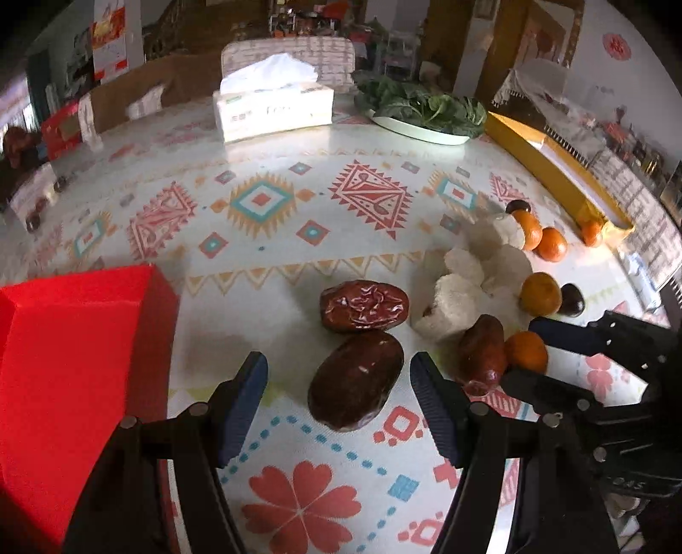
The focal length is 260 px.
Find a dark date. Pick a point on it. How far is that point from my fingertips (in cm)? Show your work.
Where the fingertips would meet: at (338, 355), depth ≈ 13.1 cm
Dark date: at (354, 306), depth ≈ 12.2 cm
Ahead = object depth - fingertip depth = 12.2 - 13.1 = -0.9 cm
Right of the fingertips ≈ 0.7 cm
Down from the fingertips ≈ -2.6 cm
Distance = √(ahead² + right² + down²) = √((-0.9)² + 0.7² + (-2.6)²) = 2.8 cm
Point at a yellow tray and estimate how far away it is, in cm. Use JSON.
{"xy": [512, 135], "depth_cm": 32.5}
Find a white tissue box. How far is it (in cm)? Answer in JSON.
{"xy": [301, 105], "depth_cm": 25.3}
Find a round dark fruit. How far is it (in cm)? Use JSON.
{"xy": [517, 204], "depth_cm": 19.9}
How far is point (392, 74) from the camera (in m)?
2.755
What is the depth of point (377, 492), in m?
0.094
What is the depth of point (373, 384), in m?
0.099
